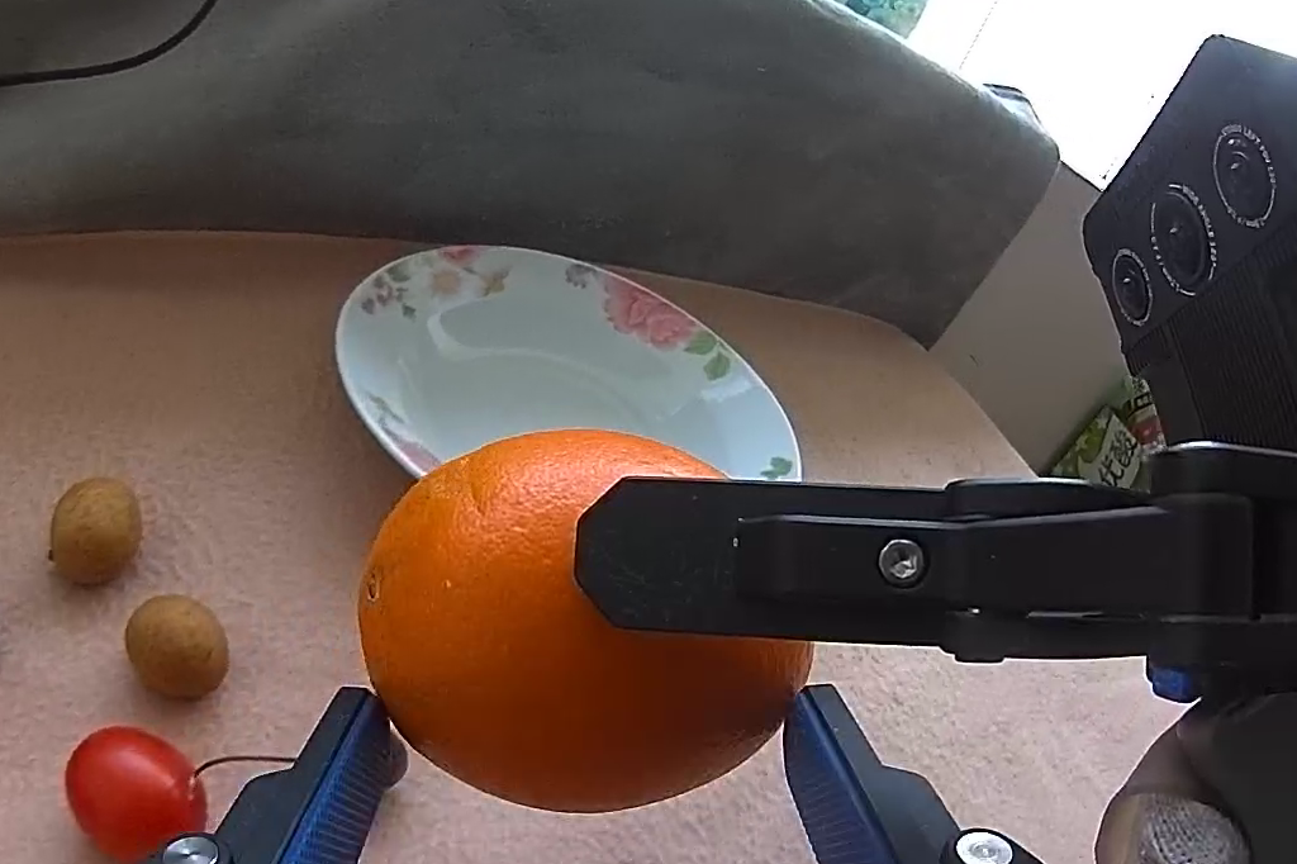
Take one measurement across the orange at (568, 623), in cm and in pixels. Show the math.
True size ≈ 5.9 cm
Opposite edges: (477, 450), (661, 798)
Size in pixels = sqrt((661 - 477)^2 + (798 - 450)^2) = 394 px
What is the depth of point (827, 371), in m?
0.42
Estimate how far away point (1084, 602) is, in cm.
6.3
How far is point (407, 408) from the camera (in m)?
0.26
